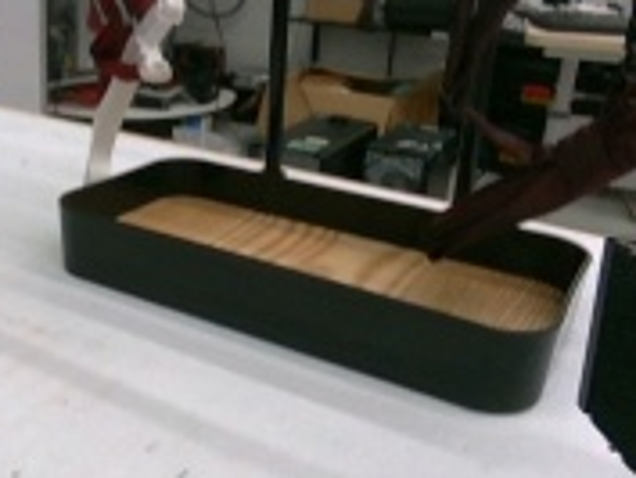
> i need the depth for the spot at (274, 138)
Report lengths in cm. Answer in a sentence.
The spot at (274, 138) has a depth from the camera of 36.8 centimeters.
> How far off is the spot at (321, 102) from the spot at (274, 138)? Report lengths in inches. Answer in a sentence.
The vector from the spot at (274, 138) to the spot at (321, 102) has a length of 92.1 inches.
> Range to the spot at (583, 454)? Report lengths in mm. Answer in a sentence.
The camera is separated from the spot at (583, 454) by 243 millimeters.
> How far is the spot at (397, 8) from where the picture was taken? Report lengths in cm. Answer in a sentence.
Measured from the camera, the spot at (397, 8) is 296.2 centimeters away.
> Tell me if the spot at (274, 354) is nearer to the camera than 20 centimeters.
No.
